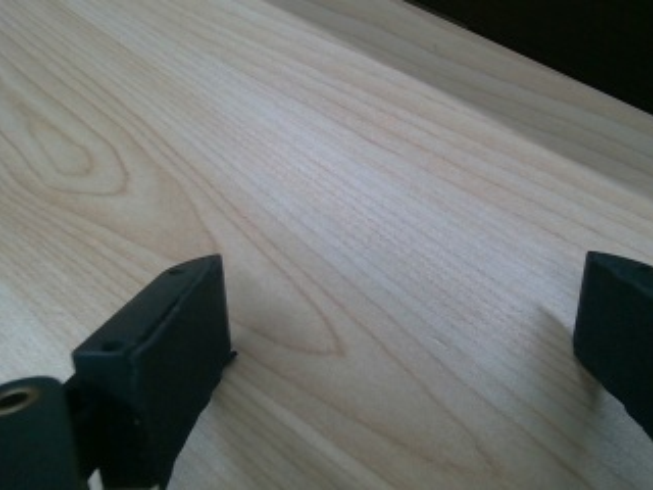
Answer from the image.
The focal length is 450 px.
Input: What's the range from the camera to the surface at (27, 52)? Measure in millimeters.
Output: 162
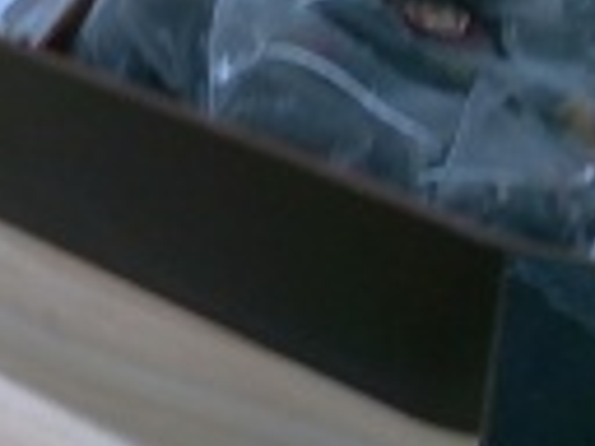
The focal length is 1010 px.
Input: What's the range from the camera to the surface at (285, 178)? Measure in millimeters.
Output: 161
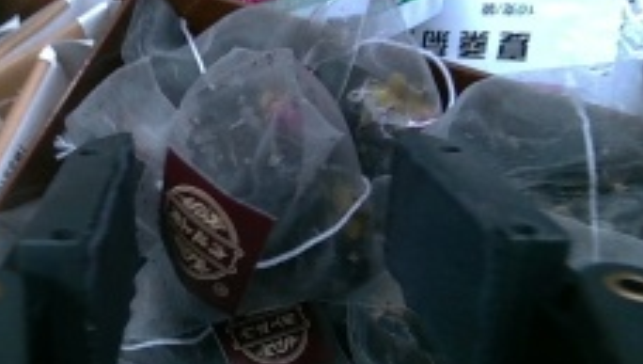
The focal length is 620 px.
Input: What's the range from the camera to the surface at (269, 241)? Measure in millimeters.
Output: 93
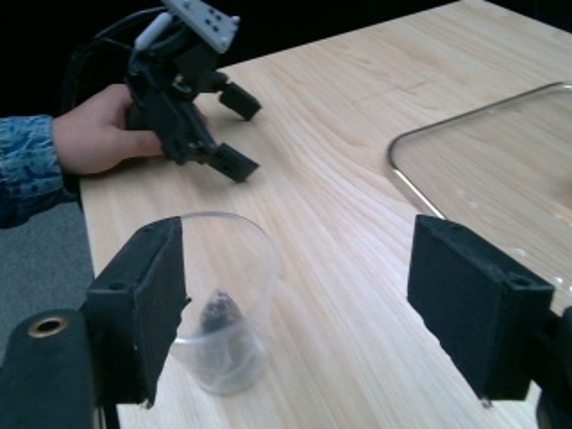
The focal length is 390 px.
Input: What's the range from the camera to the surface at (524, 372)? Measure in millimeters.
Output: 74
